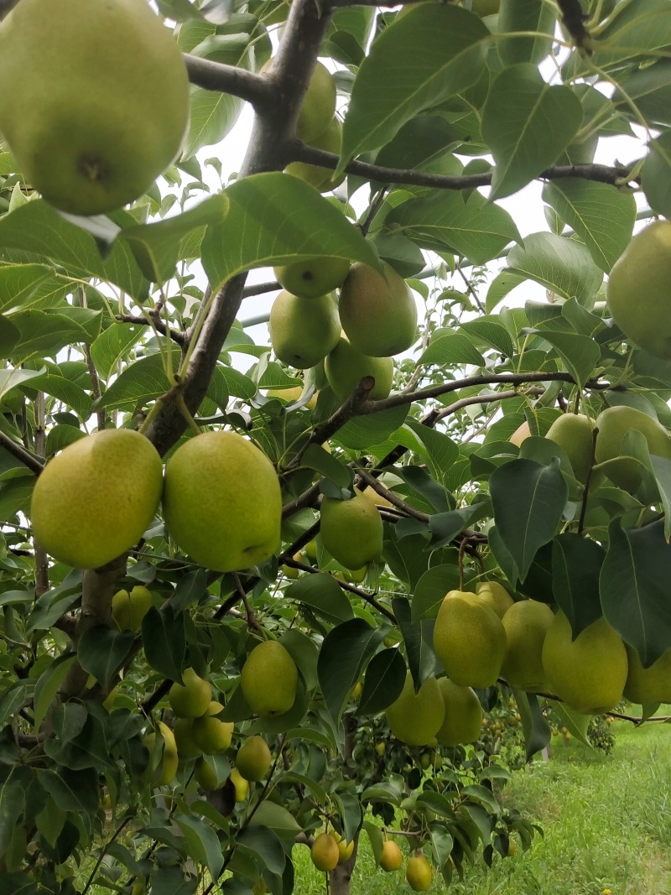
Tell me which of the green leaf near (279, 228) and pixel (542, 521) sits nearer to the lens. green leaf near (279, 228)
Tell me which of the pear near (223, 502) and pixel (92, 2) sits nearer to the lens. pixel (92, 2)
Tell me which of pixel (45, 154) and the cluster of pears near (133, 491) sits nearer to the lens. pixel (45, 154)
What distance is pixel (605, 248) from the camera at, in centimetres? 74.0
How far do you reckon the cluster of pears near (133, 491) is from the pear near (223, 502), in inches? 2.1
